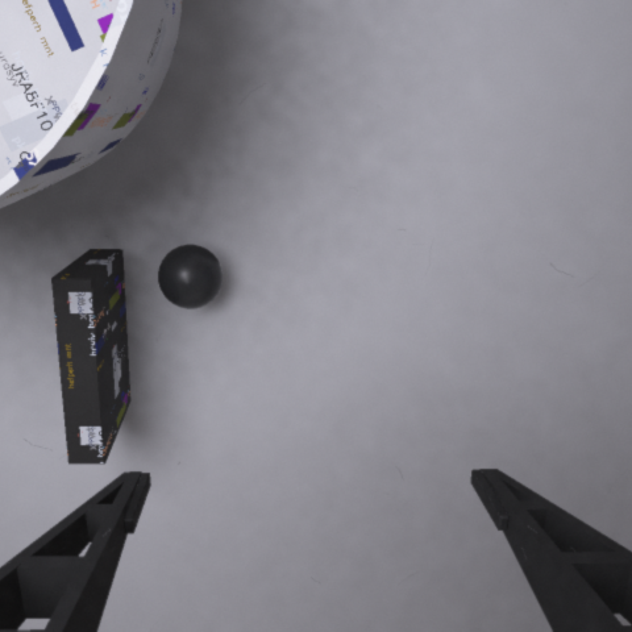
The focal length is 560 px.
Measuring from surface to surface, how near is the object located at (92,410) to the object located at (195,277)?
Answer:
24 mm.
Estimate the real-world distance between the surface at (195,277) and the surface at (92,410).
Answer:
93 mm.
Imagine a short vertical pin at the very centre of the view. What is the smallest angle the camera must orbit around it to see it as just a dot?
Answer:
19°.
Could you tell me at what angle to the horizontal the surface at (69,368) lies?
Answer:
0°.
